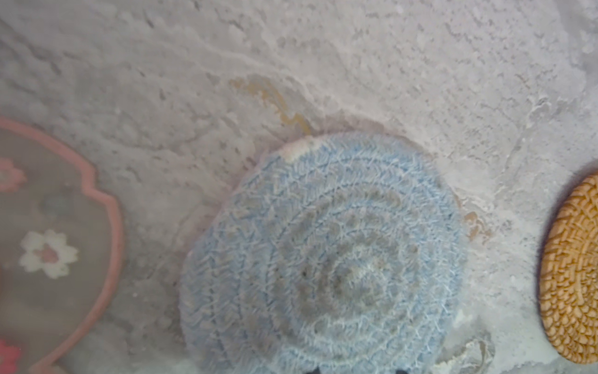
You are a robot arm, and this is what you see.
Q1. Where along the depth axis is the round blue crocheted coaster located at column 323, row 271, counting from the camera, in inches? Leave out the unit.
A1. 4.3

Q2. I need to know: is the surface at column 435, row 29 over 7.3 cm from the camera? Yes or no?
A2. Yes

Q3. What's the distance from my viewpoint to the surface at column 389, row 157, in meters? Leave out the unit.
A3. 0.113

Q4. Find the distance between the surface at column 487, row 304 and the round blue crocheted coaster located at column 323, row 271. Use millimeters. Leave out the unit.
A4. 90

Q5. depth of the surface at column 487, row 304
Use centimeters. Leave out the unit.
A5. 13.7

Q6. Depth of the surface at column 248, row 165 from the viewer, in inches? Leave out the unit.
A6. 4.3

